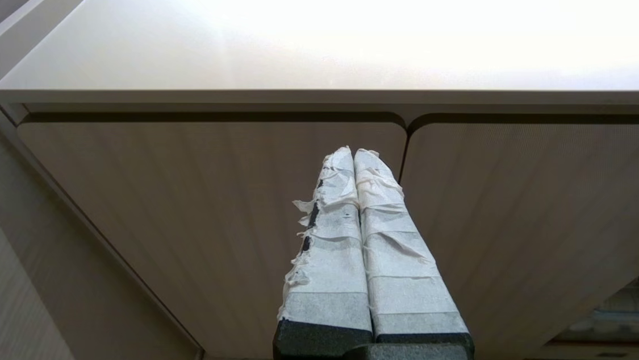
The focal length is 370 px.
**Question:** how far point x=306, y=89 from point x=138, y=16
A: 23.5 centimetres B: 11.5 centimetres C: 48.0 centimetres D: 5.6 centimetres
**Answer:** A

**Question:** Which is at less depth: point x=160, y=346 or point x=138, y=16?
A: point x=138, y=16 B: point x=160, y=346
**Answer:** A

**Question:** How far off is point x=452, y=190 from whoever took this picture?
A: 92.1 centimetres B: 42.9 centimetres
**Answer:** B

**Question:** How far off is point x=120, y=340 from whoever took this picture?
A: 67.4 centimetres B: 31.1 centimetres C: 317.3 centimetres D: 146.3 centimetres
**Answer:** A

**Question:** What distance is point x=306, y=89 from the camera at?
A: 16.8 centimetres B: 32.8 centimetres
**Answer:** B

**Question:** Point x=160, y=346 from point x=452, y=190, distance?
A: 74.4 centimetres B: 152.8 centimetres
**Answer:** A

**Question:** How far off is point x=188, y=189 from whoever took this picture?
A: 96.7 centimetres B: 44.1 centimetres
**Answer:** B

